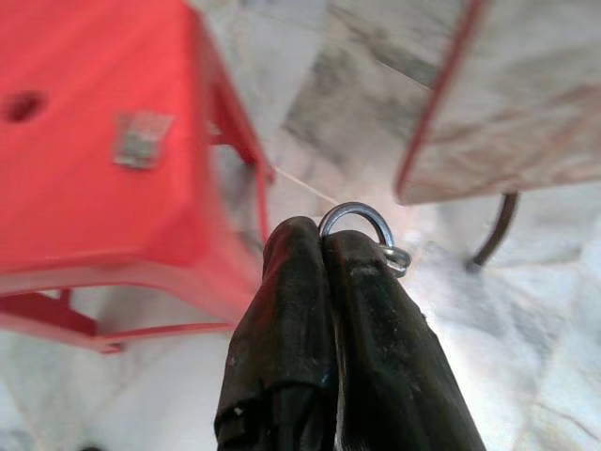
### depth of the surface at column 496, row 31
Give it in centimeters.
22.6 centimeters

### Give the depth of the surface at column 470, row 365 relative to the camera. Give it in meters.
0.647 meters

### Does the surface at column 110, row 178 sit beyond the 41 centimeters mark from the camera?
no

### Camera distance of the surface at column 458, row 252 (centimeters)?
71.1 centimeters

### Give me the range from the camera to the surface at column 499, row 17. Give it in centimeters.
21.7 centimeters

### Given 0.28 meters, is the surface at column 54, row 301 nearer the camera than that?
no

